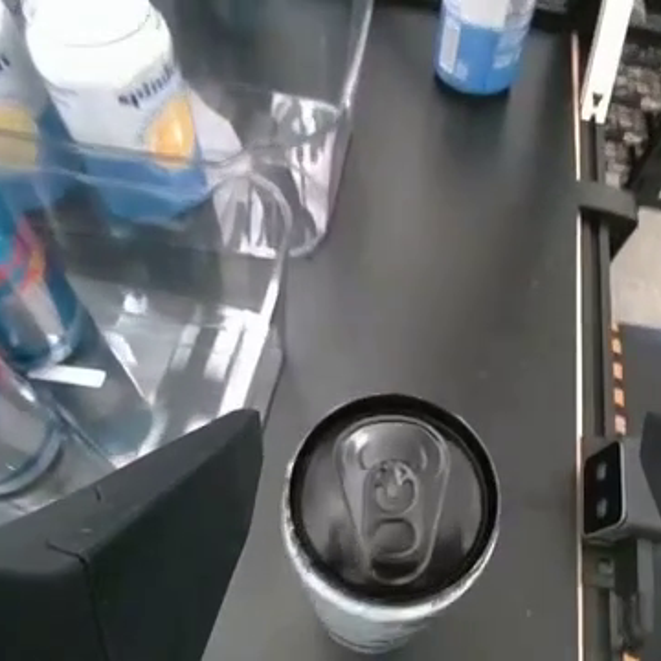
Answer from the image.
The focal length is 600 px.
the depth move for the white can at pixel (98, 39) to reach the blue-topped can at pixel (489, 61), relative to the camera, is farther
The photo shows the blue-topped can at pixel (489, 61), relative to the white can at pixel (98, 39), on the right.
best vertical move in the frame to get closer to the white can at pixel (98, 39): up
